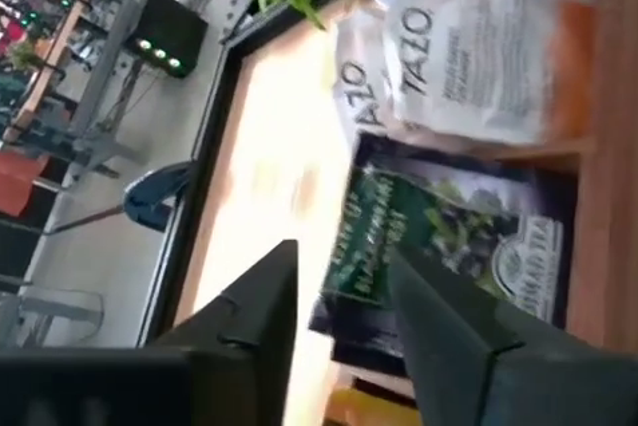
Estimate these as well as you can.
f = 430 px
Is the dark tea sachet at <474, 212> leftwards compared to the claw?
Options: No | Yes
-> No
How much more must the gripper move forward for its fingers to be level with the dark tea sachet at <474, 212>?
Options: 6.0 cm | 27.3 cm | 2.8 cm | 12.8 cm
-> 2.8 cm
